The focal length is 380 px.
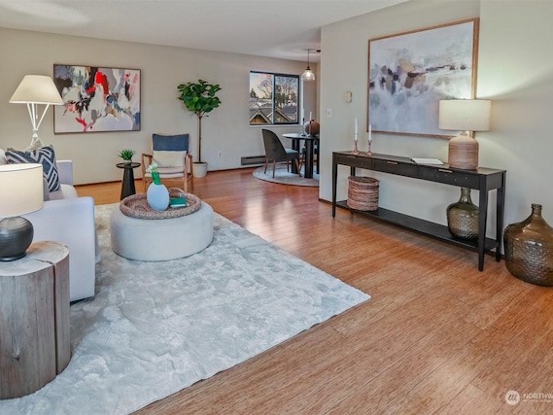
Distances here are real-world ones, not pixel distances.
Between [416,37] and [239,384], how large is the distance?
3635mm

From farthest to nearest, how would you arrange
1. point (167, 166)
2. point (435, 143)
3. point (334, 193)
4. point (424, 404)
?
point (167, 166), point (334, 193), point (435, 143), point (424, 404)

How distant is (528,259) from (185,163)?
14.1 ft

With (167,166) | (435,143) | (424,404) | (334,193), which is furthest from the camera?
(167,166)

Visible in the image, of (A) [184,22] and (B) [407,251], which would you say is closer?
(B) [407,251]

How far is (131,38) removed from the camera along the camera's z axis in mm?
6049

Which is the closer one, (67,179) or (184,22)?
(67,179)

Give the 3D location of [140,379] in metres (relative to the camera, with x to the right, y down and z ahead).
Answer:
(-0.63, 0.80, 1.76)

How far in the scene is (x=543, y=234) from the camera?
9.20ft

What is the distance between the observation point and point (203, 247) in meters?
3.39

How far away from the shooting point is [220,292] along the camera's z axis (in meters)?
2.64

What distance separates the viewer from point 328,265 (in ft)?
10.4

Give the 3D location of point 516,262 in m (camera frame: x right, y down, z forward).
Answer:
(1.79, 0.41, 2.92)

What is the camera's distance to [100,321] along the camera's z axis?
7.26 ft

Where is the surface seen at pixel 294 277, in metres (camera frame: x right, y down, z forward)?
(0.14, 0.52, 2.89)

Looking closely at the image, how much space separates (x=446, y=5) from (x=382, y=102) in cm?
107

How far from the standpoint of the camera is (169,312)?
2.36m

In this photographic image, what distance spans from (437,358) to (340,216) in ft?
9.06

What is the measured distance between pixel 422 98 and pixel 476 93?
1.88 ft

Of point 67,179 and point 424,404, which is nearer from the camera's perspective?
point 424,404

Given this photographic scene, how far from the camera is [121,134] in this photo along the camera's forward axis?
658 centimetres

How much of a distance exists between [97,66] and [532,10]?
581 centimetres

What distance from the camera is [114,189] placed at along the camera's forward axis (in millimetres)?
6092
